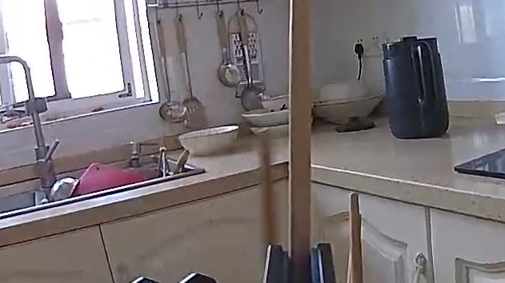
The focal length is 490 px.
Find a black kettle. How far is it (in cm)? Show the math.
Location: (414, 65)
Edges: (385, 90), (444, 84)
Span in pixels = sqrt((444 - 385)^2 + (90 - 84)^2) = 59 px
Real span: about 14.9 cm
Depth = focal length * real span / span in pixels = 490 * 14.9 / 59 = 123.7 cm
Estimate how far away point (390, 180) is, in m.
0.847
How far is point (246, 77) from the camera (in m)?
1.730
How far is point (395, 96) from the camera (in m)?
1.195
